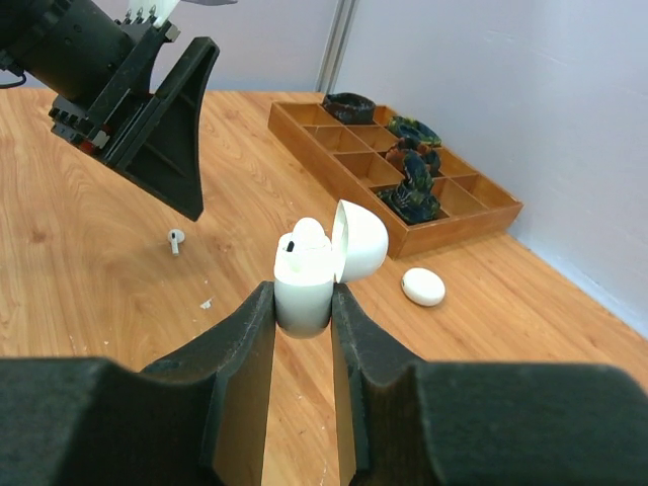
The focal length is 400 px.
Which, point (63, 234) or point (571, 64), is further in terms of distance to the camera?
point (571, 64)

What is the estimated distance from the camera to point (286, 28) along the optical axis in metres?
0.784

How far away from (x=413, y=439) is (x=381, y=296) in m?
0.401

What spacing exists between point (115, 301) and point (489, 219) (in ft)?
1.592

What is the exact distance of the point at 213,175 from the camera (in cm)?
52.5

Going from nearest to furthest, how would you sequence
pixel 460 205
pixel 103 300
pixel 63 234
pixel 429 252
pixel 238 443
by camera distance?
pixel 238 443, pixel 103 300, pixel 63 234, pixel 429 252, pixel 460 205

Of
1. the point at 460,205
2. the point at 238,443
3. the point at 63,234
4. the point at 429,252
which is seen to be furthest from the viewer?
the point at 460,205

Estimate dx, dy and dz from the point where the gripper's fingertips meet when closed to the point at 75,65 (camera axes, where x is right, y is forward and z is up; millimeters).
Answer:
(-132, 71, 118)

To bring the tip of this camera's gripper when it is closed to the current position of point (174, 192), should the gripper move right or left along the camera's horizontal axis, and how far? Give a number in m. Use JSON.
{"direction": "left", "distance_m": 0.095}

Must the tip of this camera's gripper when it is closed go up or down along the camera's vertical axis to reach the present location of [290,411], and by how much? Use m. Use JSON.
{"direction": "down", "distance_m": 0.113}

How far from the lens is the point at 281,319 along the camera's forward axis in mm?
133

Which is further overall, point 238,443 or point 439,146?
point 439,146

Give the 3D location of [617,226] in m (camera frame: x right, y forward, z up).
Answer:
(0.402, 0.529, 0.019)

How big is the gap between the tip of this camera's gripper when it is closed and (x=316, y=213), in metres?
0.379

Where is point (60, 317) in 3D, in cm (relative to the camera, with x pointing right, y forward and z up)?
(-20.9, 31.3, -6.2)

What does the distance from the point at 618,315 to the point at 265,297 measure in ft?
1.996

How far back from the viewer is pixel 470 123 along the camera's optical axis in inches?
26.25

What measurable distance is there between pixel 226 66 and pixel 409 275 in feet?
1.868

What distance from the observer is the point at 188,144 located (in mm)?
265

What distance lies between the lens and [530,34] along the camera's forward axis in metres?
0.563

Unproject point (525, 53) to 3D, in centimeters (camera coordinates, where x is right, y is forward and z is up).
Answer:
(30.1, 57.3, 27.5)

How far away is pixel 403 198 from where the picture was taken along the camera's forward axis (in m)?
0.487

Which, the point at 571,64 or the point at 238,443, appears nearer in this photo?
the point at 238,443

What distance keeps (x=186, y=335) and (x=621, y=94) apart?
1.918 ft

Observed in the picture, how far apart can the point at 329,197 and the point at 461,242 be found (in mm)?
198

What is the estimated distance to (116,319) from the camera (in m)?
0.325

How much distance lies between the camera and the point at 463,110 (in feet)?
2.206
